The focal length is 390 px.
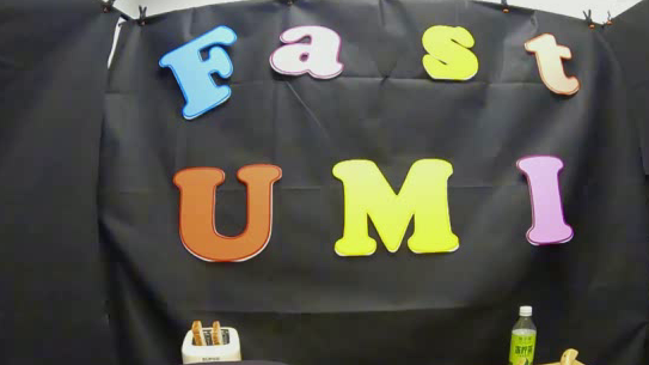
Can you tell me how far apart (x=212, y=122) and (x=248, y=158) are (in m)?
0.179

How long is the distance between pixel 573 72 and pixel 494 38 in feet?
1.025

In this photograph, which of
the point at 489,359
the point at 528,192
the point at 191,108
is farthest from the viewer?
the point at 191,108

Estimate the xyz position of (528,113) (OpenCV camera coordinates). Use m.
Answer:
(0.634, -0.270, 1.059)

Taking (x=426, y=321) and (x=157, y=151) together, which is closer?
(x=426, y=321)

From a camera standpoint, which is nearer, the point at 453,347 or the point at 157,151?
the point at 453,347

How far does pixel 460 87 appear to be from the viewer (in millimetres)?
1098

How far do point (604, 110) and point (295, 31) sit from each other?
1085mm

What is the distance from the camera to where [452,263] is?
0.962 metres

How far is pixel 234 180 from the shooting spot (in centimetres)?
105.2

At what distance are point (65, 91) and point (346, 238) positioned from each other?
968 mm

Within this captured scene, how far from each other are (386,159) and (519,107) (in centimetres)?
47.9

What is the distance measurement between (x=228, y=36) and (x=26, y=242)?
93.9 cm

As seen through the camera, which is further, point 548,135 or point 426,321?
point 548,135

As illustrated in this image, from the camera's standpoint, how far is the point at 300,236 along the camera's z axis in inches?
39.65

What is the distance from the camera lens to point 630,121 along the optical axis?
1004mm

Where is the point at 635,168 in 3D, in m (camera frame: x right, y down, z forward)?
(1.035, -0.106, 0.963)

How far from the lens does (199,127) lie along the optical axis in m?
1.099

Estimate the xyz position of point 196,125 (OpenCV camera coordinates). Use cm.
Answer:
(-38.6, -20.6, 110.1)

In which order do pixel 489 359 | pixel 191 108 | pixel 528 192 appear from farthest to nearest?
pixel 191 108, pixel 528 192, pixel 489 359

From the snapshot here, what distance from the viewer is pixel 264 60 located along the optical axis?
115.2 cm

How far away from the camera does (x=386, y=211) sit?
102.2 centimetres

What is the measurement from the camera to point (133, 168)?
3.405 ft
